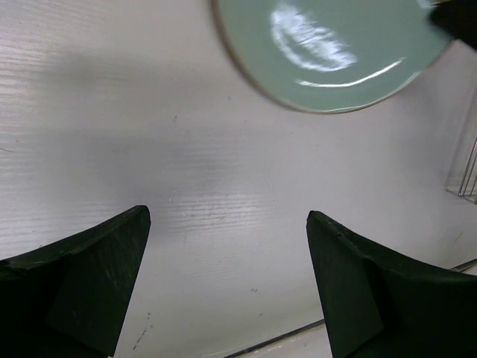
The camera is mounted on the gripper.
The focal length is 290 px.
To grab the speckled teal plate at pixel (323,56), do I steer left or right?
right
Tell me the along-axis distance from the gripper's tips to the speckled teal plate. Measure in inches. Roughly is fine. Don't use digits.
seven inches
